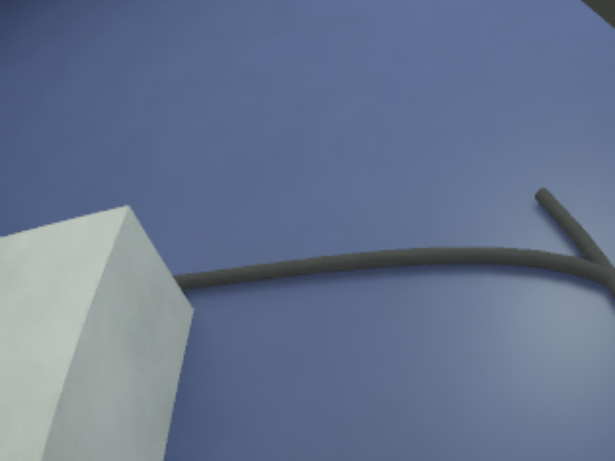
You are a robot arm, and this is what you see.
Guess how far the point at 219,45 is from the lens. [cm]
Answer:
46.5 cm or so.
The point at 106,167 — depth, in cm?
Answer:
About 36.1 cm.
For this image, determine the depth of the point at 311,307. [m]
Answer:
Maybe 0.224 m.
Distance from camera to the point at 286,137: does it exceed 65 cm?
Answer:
Nope.
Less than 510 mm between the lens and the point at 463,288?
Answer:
Yep.
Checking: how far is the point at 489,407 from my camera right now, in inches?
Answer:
I'd estimate 6.7 in.
